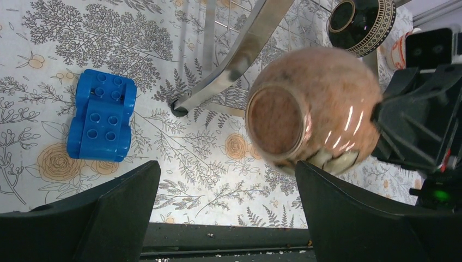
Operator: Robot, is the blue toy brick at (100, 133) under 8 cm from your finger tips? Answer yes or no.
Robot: No.
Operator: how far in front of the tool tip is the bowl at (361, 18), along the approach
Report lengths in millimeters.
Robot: 302 mm.
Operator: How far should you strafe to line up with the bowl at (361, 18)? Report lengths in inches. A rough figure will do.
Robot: Right: 8 in.
